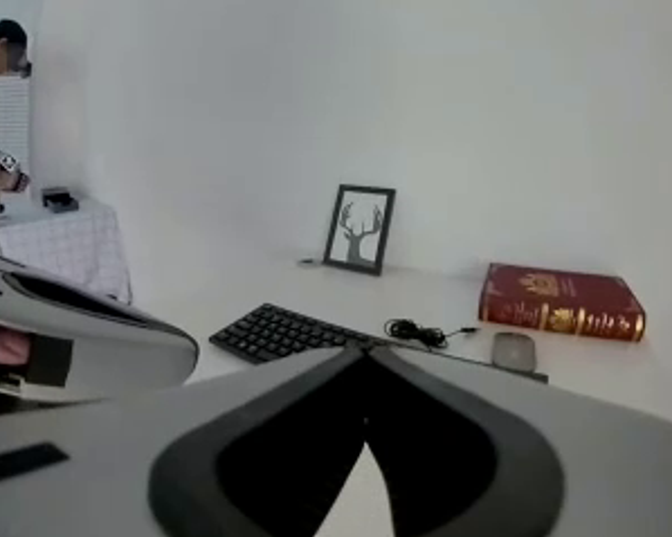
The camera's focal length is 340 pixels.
The keyboard at (x=282, y=338) is at a depth of forty-nine centimetres.
The spot at pixel (x=439, y=232) is at a depth of seventy-three centimetres.
The mouse at (x=515, y=351) is at a depth of forty-five centimetres.
The spot at pixel (x=385, y=5) is at a depth of sixty-three centimetres.
